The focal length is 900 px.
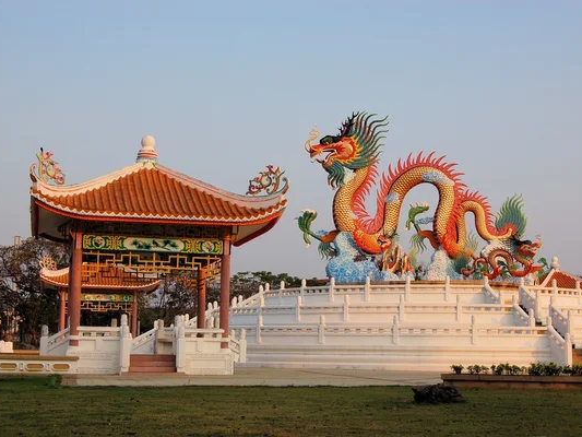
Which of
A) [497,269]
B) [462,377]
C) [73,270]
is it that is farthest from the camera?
[497,269]

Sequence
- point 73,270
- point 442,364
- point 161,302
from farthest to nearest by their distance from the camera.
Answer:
point 161,302
point 442,364
point 73,270

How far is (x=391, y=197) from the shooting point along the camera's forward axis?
1626 inches

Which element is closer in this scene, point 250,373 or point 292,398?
point 292,398

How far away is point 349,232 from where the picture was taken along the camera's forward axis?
40.1m

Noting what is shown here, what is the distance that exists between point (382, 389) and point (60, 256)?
4412cm

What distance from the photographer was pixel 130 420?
12979 millimetres

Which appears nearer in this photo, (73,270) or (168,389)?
(168,389)

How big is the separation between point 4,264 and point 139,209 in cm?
3870

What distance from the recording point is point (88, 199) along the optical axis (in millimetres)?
24054

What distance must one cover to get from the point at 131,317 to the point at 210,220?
944 inches

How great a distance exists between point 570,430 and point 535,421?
1.12m

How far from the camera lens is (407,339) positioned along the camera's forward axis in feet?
99.9

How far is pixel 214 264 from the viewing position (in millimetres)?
27354

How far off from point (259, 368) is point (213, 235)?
25.6ft

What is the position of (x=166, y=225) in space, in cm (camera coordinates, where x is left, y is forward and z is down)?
(337, 2447, 19)

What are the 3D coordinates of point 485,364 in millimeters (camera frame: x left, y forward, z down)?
(-6411, 29754, 4808)

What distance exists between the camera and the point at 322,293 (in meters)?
37.1

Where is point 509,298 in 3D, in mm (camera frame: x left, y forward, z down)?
(-8873, 36650, 3261)

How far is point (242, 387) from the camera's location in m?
19.3

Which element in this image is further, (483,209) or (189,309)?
(189,309)

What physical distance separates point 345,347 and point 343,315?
3.76 meters

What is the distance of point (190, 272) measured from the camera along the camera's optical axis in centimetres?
3101
